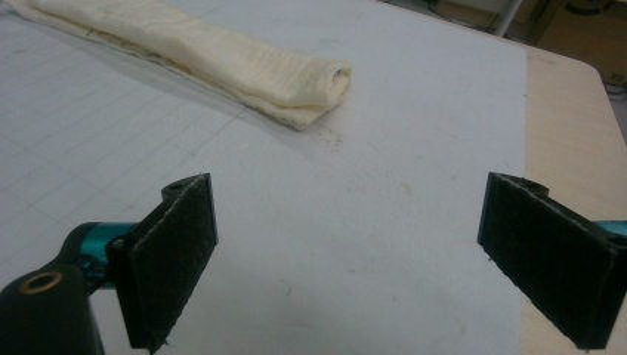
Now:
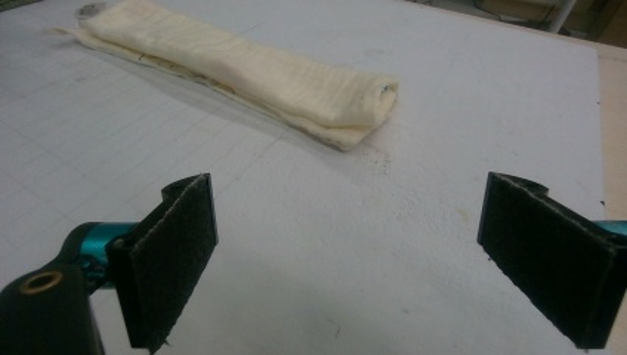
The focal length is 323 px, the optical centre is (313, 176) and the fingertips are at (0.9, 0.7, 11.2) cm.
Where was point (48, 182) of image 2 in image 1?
out of view
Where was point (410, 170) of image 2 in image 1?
[360, 149]
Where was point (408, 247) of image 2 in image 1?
[356, 216]
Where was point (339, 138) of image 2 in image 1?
[294, 117]
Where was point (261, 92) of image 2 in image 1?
[217, 72]
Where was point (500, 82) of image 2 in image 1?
[444, 74]
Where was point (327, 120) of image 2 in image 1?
[283, 100]
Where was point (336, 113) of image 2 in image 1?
[291, 93]
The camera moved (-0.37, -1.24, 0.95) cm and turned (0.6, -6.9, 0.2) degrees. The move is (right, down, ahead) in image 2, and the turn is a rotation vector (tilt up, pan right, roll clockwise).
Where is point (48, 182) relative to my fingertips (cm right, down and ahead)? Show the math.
Match in image 1: out of view, so can't triangulate
Depth ≈ 18.8 cm
Right of the camera ≈ -15.6 cm
Down from the camera ≈ 0.3 cm
Offset = (right, down, depth) - fingertips = (-15.6, 0.3, 18.8) - (0.9, 0.7, 11.2) = (-16.5, -0.4, 7.6) cm
Between the fingers? no
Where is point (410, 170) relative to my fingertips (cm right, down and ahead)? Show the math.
Match in image 1: (360, 149)
Lens distortion: small
Without the rotation = (360, 149) rotated by (-0.6, 6.9, -0.2) degrees = (400, 152)
Parallax in y = 152 - 170 = -18 px
Pixels from centre = 152 - 176 = -24 px
Depth = (focal length · move down - pixels from centre · move ahead) / parallax = (323 · (-1.24) - (-24) · 0.95) / (-18) = (-400.52 - (-22.8)) / (-18) = -377.72 / (-18) = 21.0 cm
Right of the camera = (x - centre x) · depth / focal length = (410 - 313) · 21.0 / 323 = 6.3 cm
Down from the camera = (y - centre y) · depth / focal length = (170 - 176) · 21.0 / 323 = -0.4 cm
Offset = (right, down, depth) - fingertips = (6.3, -0.4, 21.0) - (0.9, 0.7, 11.2) = (5.4, -1.1, 9.8) cm
Between the fingers? no
